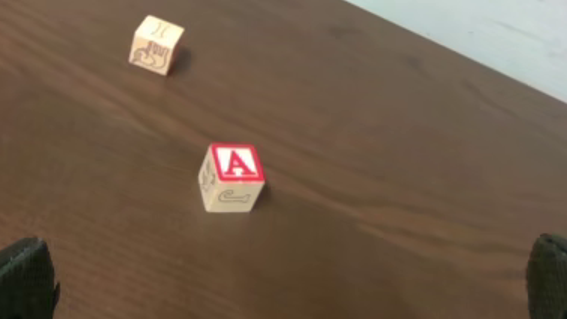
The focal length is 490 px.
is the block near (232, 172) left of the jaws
yes

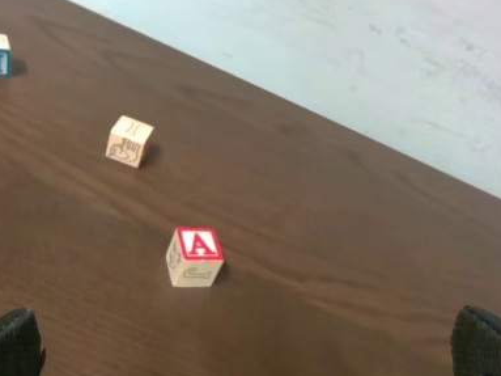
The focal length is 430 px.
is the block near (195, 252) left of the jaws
yes

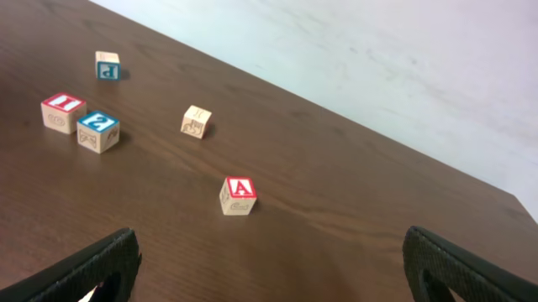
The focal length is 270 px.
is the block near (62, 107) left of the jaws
yes

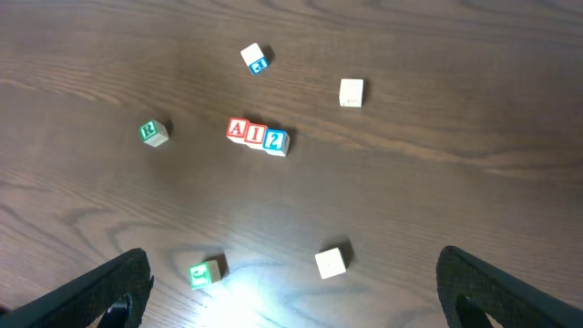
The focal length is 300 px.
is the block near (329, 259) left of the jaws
no

